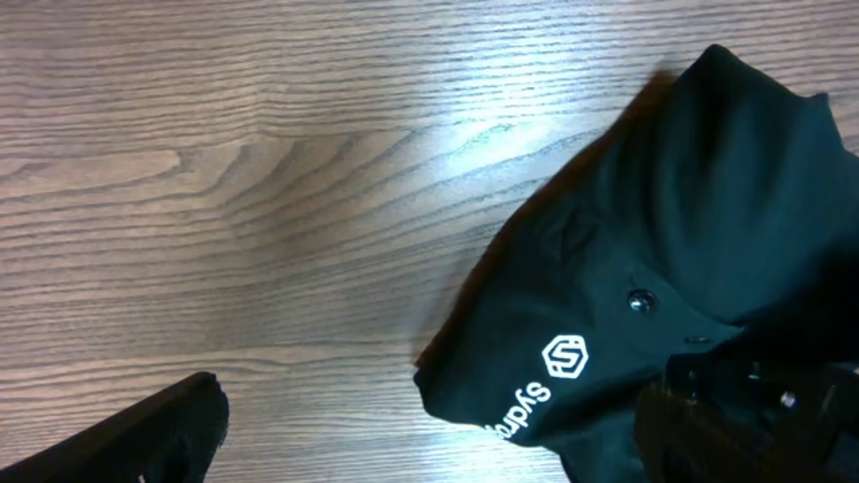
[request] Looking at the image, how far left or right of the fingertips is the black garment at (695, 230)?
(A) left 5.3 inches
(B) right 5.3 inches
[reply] (B)
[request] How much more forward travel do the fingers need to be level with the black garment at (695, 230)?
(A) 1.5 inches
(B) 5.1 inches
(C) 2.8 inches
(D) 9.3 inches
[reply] (B)
